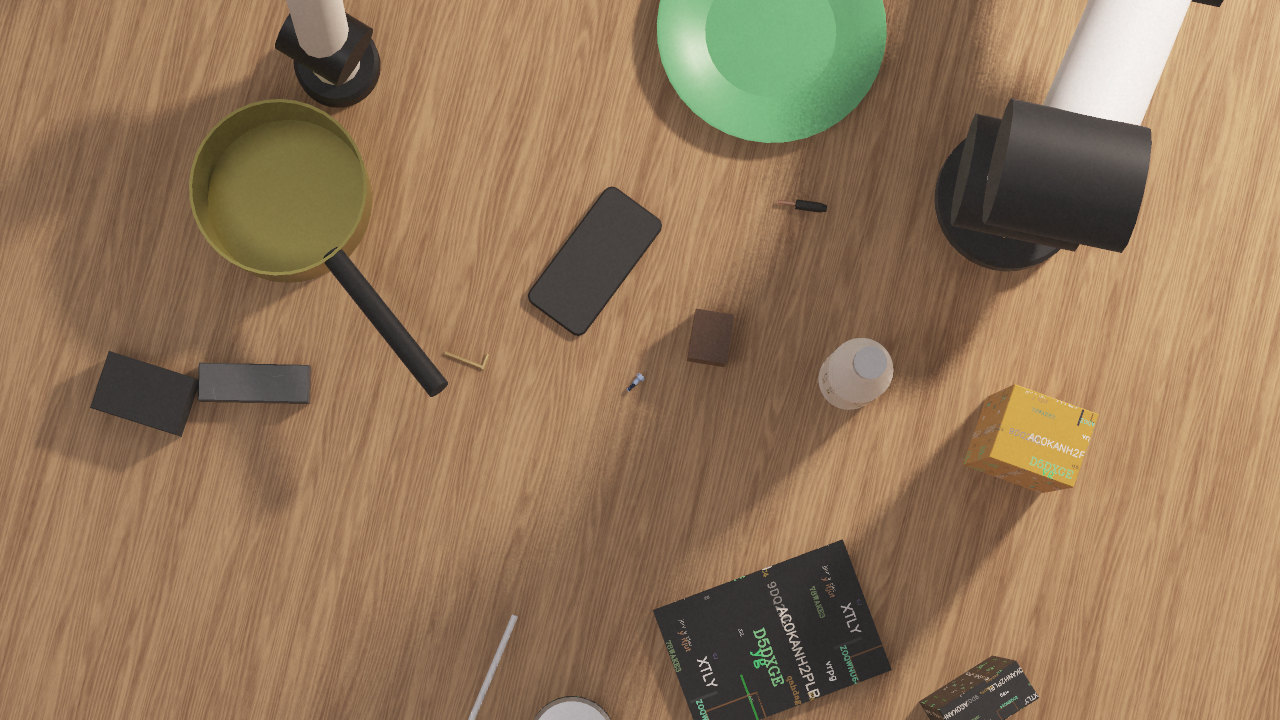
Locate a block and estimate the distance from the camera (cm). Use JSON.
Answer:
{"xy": [710, 337], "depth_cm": 276.7}

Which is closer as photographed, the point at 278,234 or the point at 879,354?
the point at 879,354

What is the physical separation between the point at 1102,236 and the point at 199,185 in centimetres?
89.8

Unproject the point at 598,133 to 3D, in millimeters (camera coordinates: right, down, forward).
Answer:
(-41, -225, 2828)

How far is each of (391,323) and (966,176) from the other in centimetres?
55.9

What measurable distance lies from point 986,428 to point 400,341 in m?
0.56

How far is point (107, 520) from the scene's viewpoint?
2793mm

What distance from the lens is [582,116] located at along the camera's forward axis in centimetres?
282.9

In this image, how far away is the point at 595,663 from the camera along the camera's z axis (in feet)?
9.15

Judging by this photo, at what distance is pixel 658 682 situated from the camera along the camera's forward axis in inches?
109.78

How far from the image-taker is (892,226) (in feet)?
9.27

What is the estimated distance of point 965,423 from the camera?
9.222 feet

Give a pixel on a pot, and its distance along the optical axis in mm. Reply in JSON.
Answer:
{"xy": [294, 208], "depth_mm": 2814}

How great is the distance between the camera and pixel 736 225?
282.3cm

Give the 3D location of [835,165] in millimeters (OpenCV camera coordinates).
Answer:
(194, -193, 2828)

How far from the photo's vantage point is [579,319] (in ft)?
9.21

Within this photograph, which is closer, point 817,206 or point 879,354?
point 879,354

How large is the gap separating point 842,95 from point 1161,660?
2.093 feet
